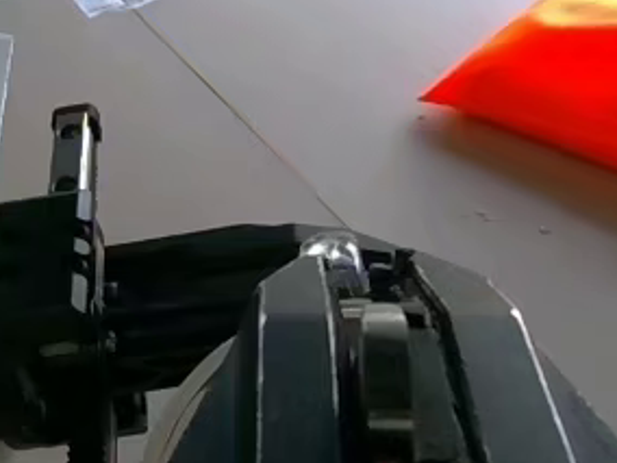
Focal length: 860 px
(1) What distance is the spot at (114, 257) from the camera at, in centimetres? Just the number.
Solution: 20.9
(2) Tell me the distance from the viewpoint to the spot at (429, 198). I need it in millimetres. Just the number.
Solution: 428
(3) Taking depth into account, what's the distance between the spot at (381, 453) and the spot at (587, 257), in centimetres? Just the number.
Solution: 35.0
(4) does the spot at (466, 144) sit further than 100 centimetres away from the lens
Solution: No.
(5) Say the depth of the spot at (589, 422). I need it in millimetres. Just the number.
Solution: 68
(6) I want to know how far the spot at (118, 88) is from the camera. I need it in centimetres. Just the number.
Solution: 52.5
